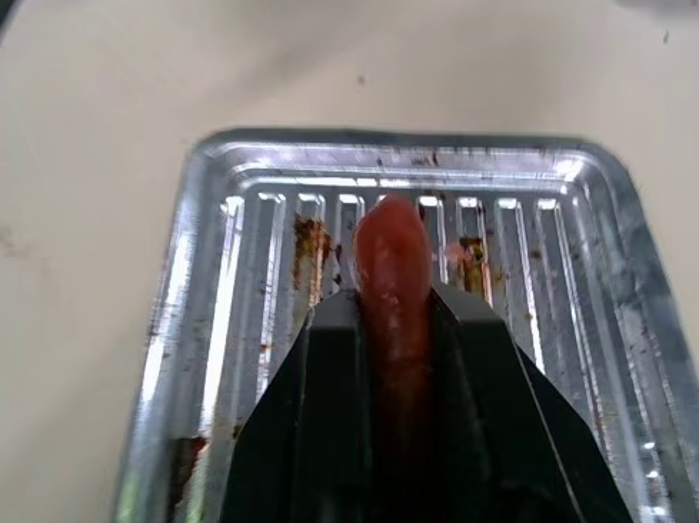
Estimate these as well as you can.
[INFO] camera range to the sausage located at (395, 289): 3 inches
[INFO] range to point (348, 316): 3 inches
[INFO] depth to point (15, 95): 8 inches
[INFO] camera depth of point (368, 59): 9 inches
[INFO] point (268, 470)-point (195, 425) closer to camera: point (268, 470)
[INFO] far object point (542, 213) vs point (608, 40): point (608, 40)
